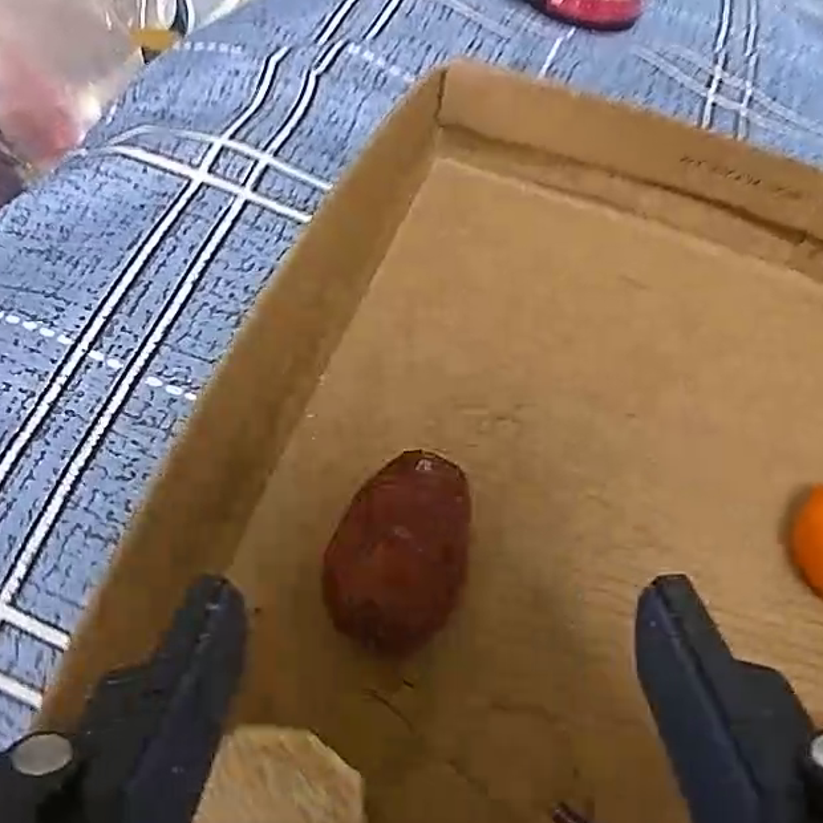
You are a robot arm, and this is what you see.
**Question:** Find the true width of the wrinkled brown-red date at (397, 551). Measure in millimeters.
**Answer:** 27 mm

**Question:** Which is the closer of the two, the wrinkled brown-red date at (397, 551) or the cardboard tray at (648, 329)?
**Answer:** the wrinkled brown-red date

